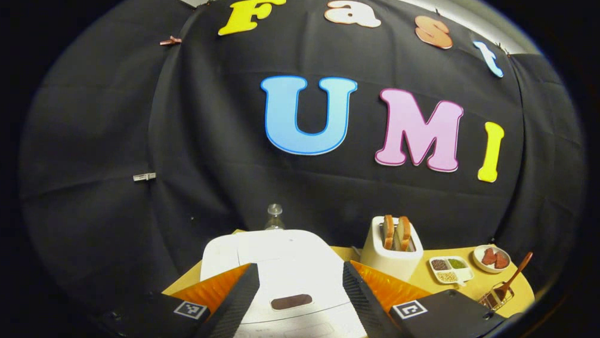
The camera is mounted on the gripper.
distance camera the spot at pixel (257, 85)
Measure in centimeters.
61.8 cm

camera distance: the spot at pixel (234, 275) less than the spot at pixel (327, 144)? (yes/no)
Yes

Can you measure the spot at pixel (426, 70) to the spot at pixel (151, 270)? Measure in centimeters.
153.2 cm

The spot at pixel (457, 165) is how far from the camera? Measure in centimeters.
56.3 cm

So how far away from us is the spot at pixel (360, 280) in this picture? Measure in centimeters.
10.1 cm

